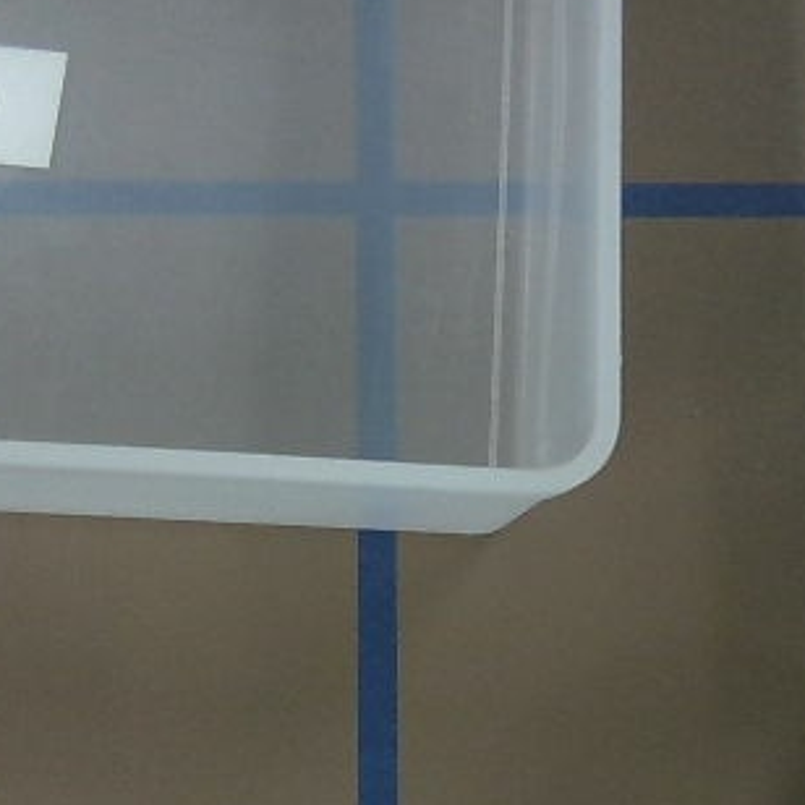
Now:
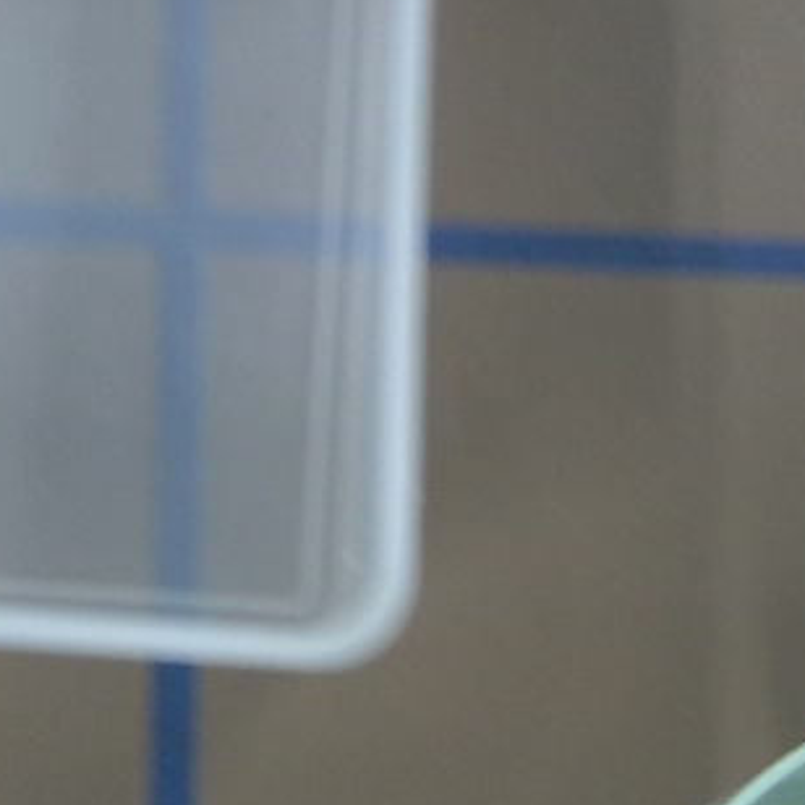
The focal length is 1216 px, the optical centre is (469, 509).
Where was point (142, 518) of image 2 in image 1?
[352, 441]
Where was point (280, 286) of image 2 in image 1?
[460, 242]
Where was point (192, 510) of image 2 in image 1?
[394, 433]
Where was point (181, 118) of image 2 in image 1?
[370, 105]
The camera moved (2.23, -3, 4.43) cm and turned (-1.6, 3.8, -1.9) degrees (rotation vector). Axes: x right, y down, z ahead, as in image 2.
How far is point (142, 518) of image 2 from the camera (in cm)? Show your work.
Same point in image 1: (352, 441)
Lens distortion: small
With the camera's turn undone = (352, 441) rotated by (1.6, -3.8, 1.9) degrees = (273, 401)
Parallax in x = 273 − 142 = 131 px
Pixels from centre = 273 − 469 = -196 px
Depth = (focal length × move right − pixels from centre × move ahead) / parallax = (1216 × 2.23 − (-196) × 4.43) / 131 = (2711.68 − (-868.28)) / 131 = 3579.96 / 131 = 27.3 cm
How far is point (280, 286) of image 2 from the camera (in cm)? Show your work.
Same point in image 1: (460, 242)
Lens distortion: small
With the camera's turn undone = (460, 242) rotated by (1.6, -3.8, 1.9) degrees = (388, 204)
Parallax in x = 388 − 280 = 108 px
Pixels from centre = 388 − 469 = -81 px
Depth = (focal length × move right − pixels from centre × move ahead) / parallax = (1216 × 2.23 − (-81) × 4.43) / 108 = (2711.68 − (-358.83)) / 108 = 3070.51 / 108 = 28.4 cm
